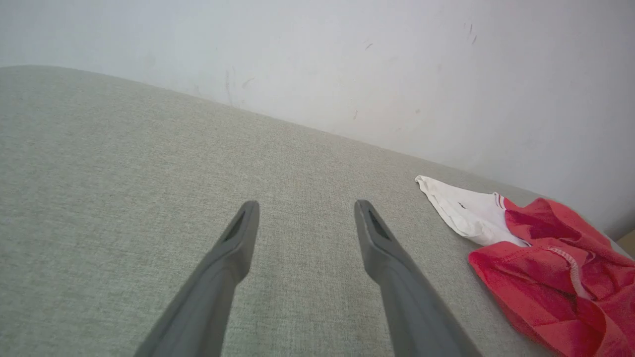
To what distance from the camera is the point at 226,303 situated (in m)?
0.070

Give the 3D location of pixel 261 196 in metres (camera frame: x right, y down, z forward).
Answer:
(-0.046, 0.020, 0.207)

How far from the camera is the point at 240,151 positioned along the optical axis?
0.254 m

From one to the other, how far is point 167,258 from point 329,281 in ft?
0.333

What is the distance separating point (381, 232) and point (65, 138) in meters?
0.266

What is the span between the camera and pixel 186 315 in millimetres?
57

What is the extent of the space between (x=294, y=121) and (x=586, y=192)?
86.8 cm

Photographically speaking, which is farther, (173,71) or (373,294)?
(173,71)

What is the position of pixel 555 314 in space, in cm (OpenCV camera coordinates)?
(18.3, 10.9, 17.7)

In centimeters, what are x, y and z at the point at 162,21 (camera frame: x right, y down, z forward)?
(-26.4, -26.1, 41.0)

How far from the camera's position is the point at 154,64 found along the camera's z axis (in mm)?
453

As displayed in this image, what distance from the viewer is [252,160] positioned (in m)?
0.248

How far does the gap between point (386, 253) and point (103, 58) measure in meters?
0.605

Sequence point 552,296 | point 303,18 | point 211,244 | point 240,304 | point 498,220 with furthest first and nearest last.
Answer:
1. point 303,18
2. point 498,220
3. point 552,296
4. point 211,244
5. point 240,304

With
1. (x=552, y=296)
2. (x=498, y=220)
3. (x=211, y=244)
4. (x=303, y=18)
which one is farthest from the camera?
(x=303, y=18)

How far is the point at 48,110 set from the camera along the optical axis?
0.734ft

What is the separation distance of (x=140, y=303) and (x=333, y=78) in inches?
17.75

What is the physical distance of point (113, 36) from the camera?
1.376ft

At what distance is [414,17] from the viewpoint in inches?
16.34

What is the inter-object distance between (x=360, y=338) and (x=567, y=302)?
17.9 centimetres

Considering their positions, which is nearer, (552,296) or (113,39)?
(552,296)

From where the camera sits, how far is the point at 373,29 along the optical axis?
42.6cm
